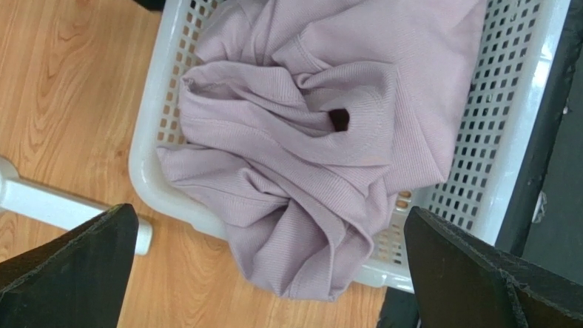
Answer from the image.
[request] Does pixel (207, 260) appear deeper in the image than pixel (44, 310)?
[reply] Yep.
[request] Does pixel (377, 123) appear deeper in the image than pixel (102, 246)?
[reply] Yep.
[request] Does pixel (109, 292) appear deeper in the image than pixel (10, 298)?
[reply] Yep.
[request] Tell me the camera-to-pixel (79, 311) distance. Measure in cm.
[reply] 10.4 cm.
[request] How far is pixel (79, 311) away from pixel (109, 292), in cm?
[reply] 1.8 cm.
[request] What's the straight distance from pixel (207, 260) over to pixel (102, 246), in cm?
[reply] 34.8 cm.
